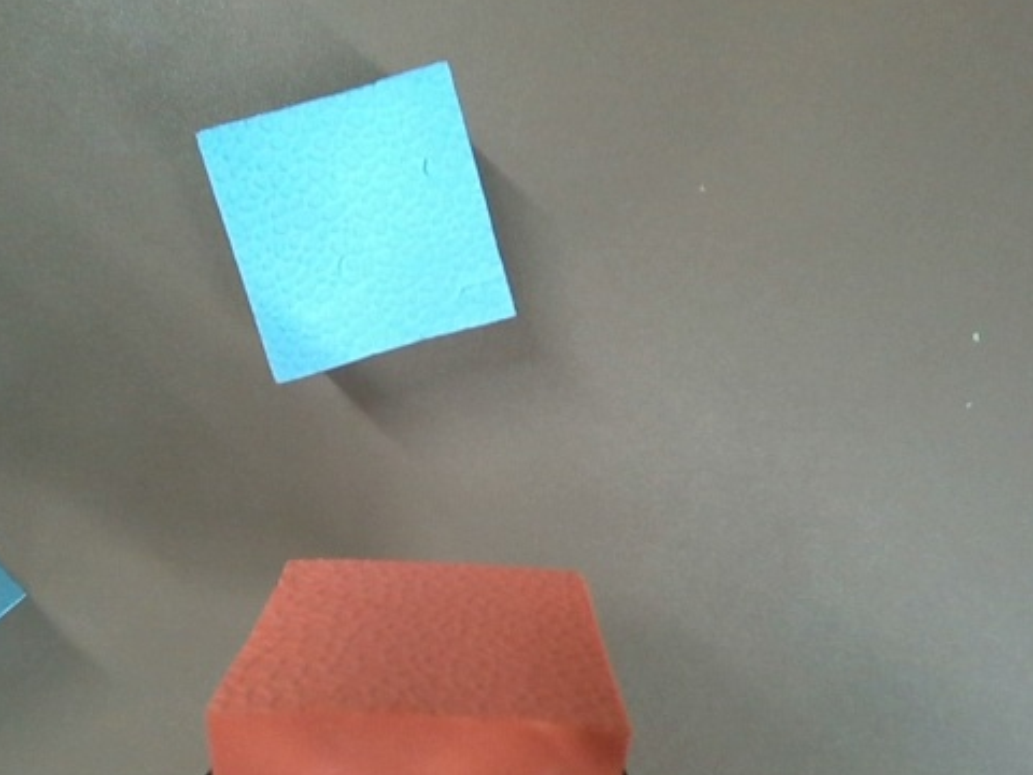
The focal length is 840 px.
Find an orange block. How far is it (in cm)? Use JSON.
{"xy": [420, 724], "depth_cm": 11.5}
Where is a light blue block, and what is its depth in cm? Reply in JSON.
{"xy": [349, 196], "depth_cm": 19.0}
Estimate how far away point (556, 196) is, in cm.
25.1
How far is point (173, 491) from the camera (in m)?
0.26
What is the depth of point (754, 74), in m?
0.25
